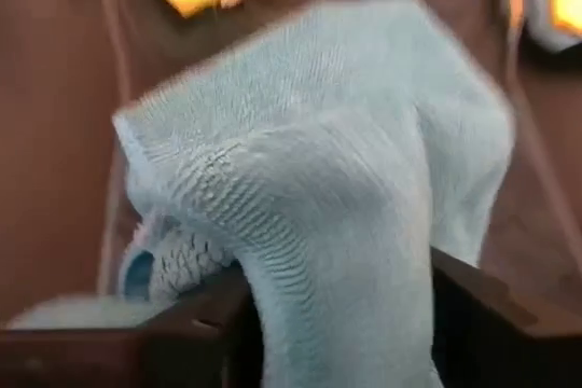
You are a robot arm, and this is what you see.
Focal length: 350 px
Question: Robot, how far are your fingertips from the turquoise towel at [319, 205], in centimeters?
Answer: about 3.7 centimeters

